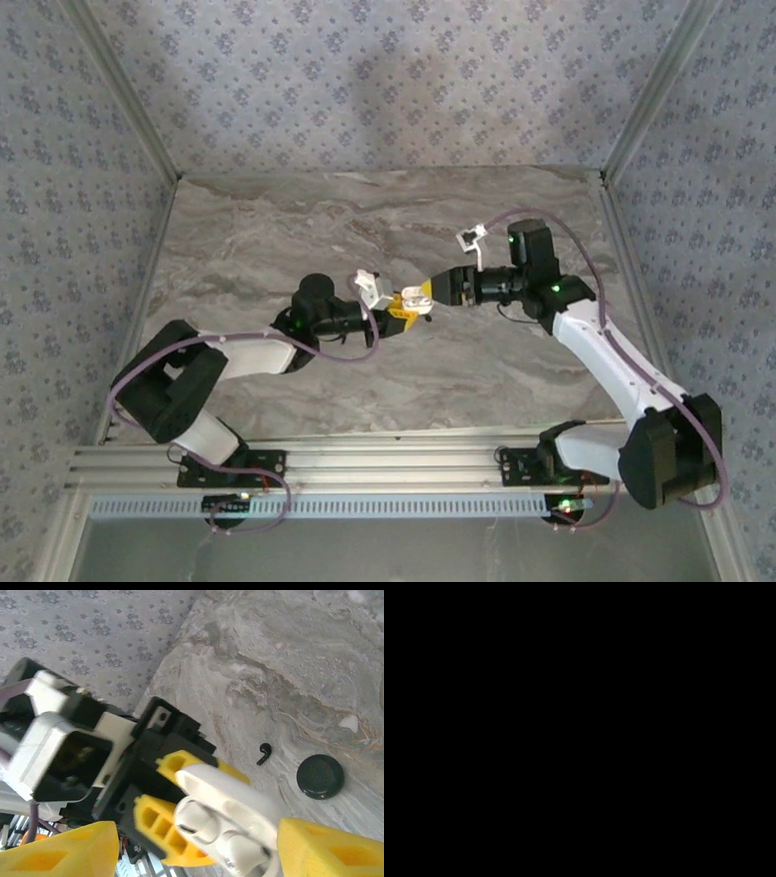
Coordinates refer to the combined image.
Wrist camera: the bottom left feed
Give the along-axis distance from the fingertip plane to the round black disc located at [321, 777]. Answer in cm. Round it. Tell me briefly. -> Approx. 16 cm.
Is the round black disc located at [321, 777] to your left, gripper-wise? Reply YES or NO. -> NO.
